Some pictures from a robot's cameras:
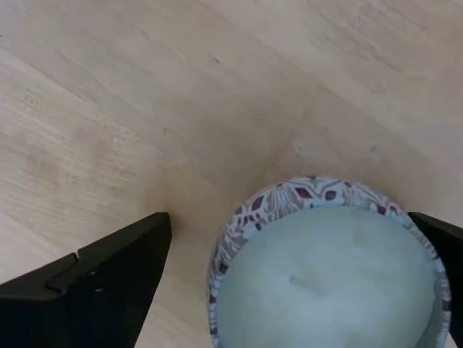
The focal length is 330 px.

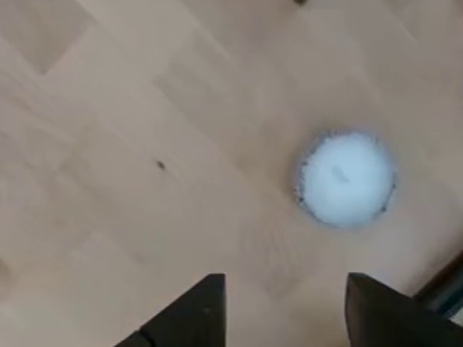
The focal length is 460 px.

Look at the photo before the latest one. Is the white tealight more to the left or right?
Right.
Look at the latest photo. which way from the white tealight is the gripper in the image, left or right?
Left.
